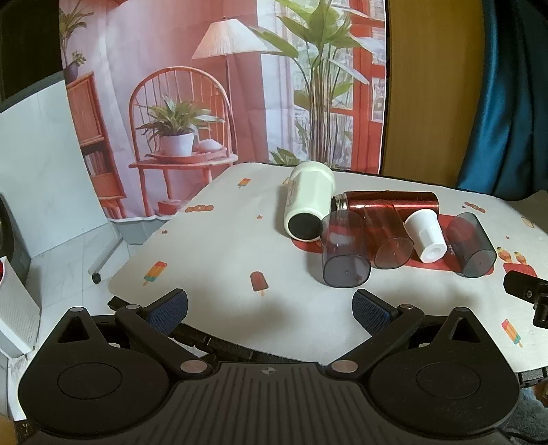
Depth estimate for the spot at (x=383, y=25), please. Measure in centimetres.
52.3 cm
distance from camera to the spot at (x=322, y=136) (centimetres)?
78.0 cm
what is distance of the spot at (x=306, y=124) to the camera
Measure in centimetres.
76.6 cm
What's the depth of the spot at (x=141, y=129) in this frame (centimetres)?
81.9 cm
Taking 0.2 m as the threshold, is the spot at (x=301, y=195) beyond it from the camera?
Yes
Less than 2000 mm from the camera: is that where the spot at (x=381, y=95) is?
Yes
